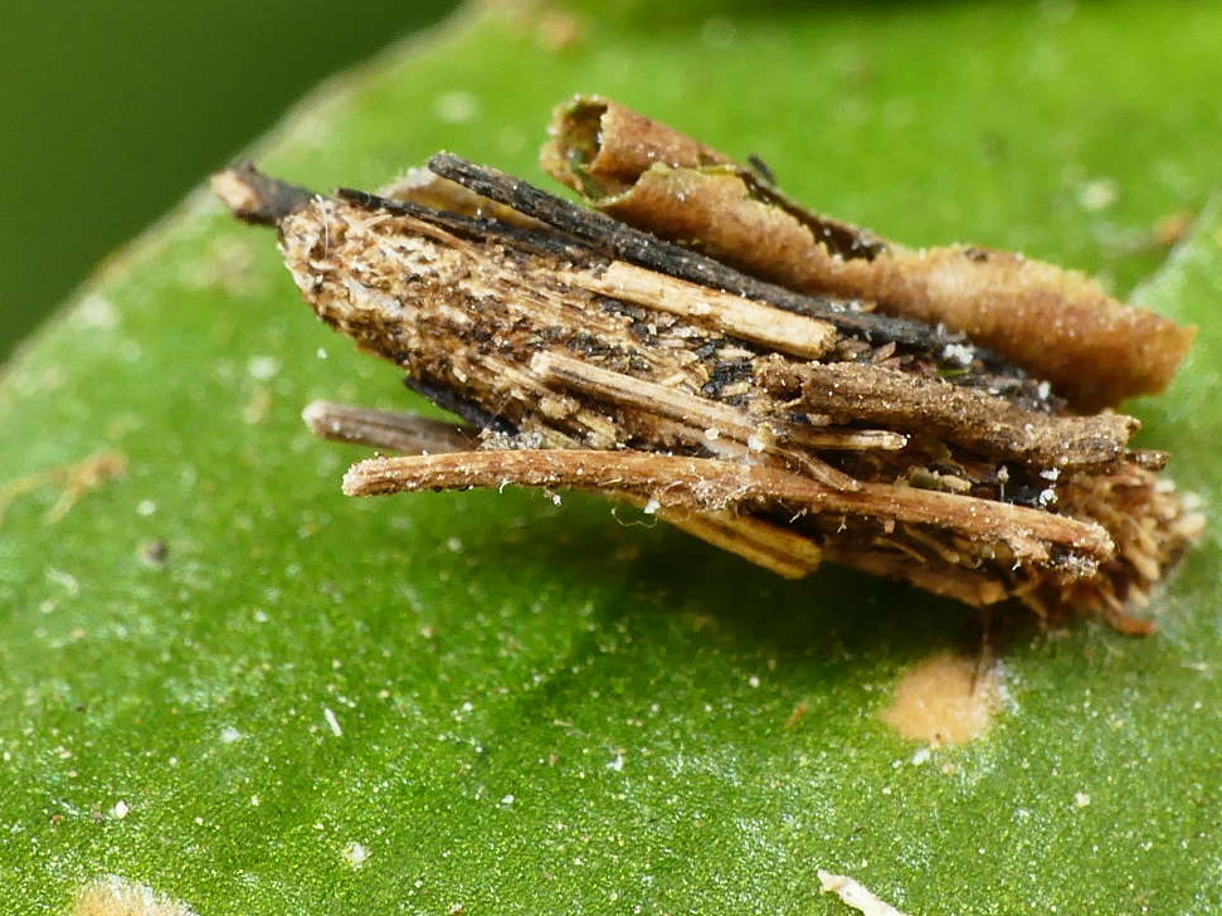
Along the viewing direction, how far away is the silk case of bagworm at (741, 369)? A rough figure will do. Approximately 3 cm
